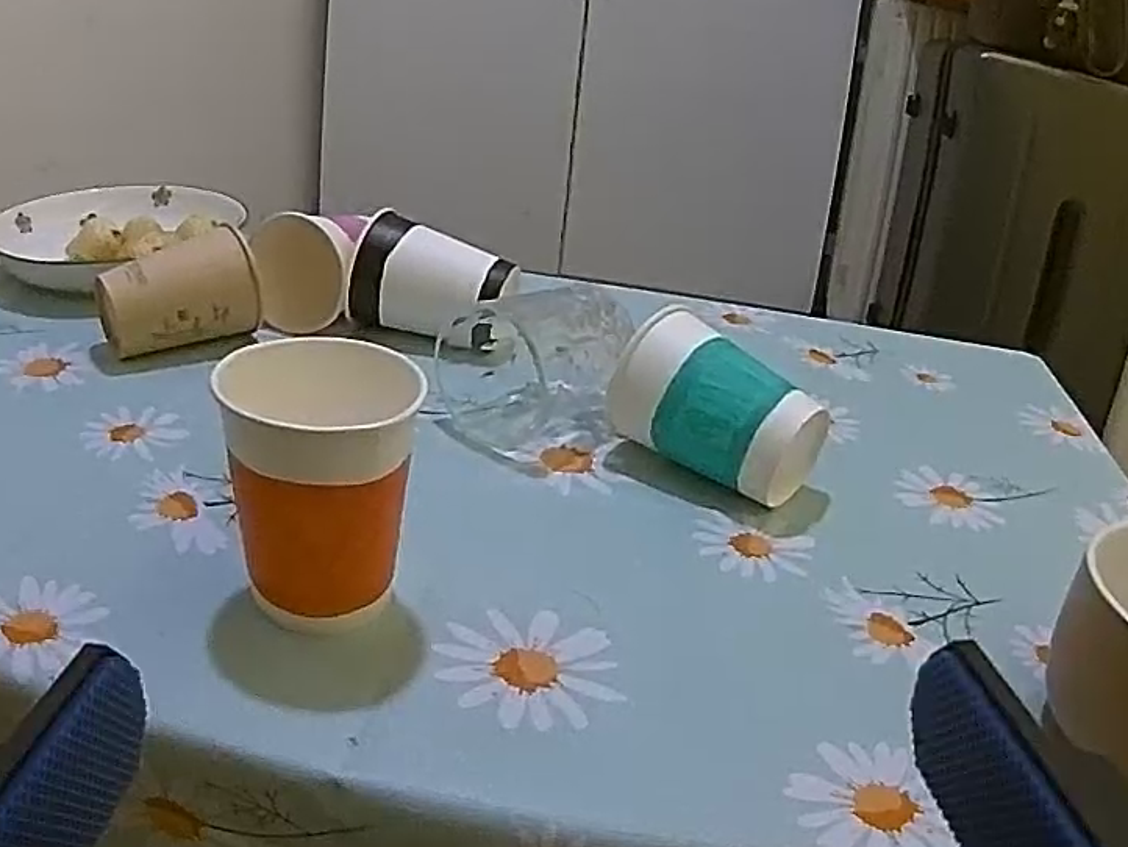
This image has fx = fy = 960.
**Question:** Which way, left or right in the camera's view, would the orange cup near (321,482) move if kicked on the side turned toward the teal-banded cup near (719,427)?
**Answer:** left

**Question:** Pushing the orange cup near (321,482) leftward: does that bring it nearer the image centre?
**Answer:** no

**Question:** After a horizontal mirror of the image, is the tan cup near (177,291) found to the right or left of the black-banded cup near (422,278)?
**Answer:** right

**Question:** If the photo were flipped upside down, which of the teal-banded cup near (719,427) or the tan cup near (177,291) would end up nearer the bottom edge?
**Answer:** the tan cup

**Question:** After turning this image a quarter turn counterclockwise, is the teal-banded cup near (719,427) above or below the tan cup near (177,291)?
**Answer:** above

